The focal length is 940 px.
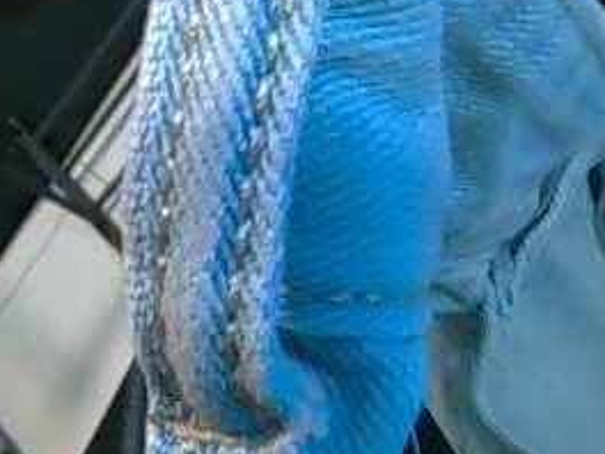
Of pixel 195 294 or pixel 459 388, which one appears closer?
pixel 195 294

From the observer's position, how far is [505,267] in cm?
12.9

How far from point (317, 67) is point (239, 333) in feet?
0.06

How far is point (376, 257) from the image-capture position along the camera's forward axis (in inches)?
2.56

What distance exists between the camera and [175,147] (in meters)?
0.06

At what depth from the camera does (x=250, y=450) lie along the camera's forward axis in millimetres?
64

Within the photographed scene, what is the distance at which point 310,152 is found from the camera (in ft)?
0.20

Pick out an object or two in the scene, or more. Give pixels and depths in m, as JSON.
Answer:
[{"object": "waistband", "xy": [266, 212], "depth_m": 0.060}]

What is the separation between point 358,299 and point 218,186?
0.01m

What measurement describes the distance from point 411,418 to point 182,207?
0.02 meters

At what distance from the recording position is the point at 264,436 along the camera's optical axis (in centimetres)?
6.4

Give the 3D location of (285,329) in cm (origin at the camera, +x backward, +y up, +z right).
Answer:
(-6.5, -0.7, -0.1)

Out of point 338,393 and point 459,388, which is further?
point 459,388

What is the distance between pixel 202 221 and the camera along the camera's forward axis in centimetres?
6.1

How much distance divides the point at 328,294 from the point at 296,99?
0.01m

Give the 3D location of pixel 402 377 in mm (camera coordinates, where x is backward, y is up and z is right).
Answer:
(-67, -10, 7)

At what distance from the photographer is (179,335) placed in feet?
0.21
